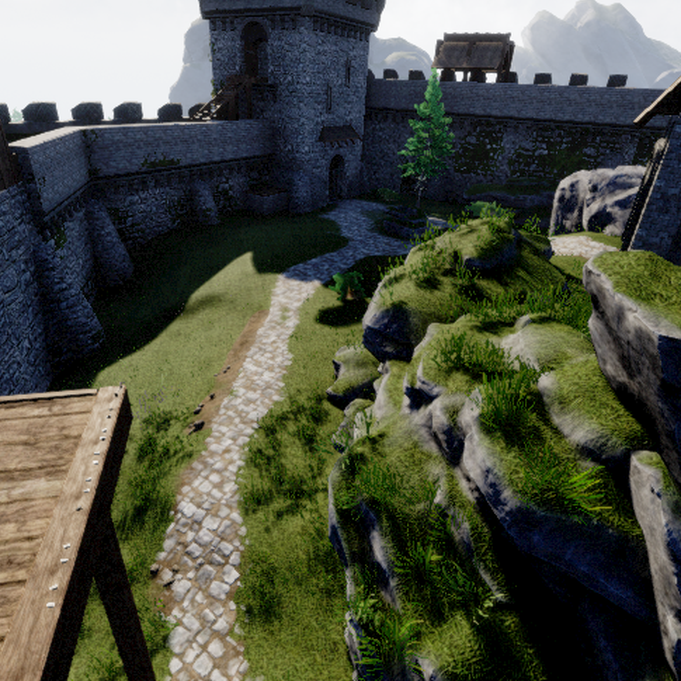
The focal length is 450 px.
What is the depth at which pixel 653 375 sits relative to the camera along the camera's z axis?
505 cm

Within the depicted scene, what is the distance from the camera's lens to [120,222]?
27883 mm

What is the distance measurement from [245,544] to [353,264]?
18.4 meters

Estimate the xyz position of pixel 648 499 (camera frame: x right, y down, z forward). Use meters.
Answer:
(3.40, 1.75, 5.11)

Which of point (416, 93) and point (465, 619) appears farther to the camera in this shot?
point (416, 93)

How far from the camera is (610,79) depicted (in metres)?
38.3

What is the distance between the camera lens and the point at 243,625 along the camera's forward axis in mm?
8940

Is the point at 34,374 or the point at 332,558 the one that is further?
the point at 34,374

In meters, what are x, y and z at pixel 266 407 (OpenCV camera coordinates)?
(-2.38, 2.13, 14.29)

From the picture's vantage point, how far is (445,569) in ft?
21.0

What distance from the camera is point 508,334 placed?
889cm

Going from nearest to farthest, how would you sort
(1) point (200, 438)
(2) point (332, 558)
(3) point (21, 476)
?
1. (3) point (21, 476)
2. (2) point (332, 558)
3. (1) point (200, 438)

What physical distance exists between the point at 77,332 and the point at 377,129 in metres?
37.8

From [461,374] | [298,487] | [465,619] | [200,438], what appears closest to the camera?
[465,619]

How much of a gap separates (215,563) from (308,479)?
2846mm

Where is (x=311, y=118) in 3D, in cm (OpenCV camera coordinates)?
(-239, -1776, 3543)

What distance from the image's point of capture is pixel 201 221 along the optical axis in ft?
106

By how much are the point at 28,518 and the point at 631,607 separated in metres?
6.21

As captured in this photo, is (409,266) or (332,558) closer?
(332,558)

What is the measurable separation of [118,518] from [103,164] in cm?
2173

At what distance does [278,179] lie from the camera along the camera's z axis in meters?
37.8

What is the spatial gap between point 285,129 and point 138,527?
3317cm

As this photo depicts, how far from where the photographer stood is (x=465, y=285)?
11919 mm
